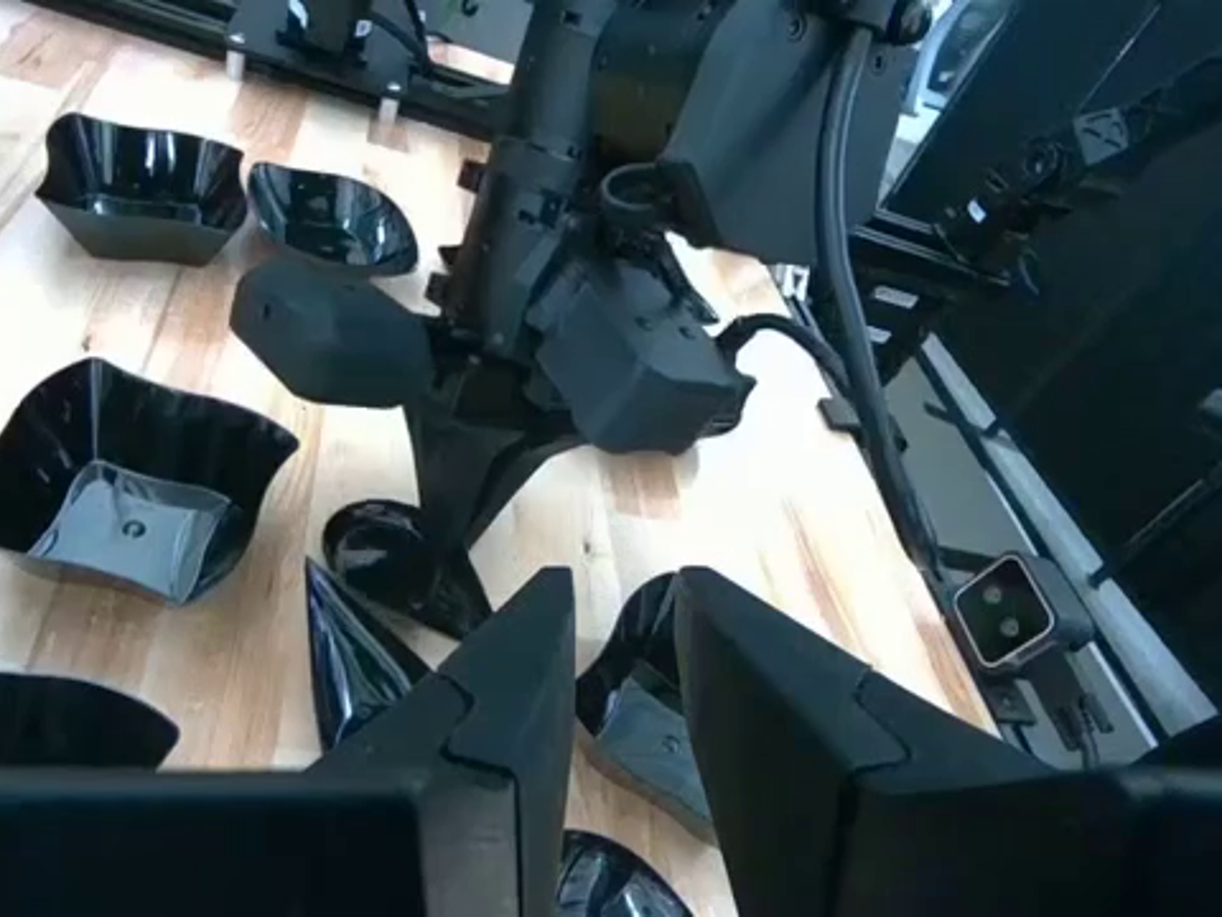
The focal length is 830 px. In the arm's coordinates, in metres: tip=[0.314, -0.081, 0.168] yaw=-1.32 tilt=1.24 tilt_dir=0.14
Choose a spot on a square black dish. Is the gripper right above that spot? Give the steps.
Square black dish: at (118, 482)
Where the gripper would land: below the picture
Offset right in the picture: about -0.132 m
Offset up in the picture: about 0.161 m
Picture right, in the arm's axes = (cos(yaw), sin(yaw)) = (cos(-1.32), sin(-1.32)) = (0.248, -0.969)
Picture up, in the arm's axes = (-sin(yaw), cos(yaw)) = (0.969, 0.248)
Move = offset right * picture right + offset up * picture up = -0.132 * (0.248, -0.969) + 0.161 * (0.969, 0.248) = (0.123, 0.168) m
New position = tip + move = (0.314, -0.081) + (0.123, 0.168) = (0.437, 0.087) m
Length of the move = sqrt(0.123^2 + 0.168^2) = 0.208 m
Lined up (within 0.02 m)? 0.208 >= 0.02, so no
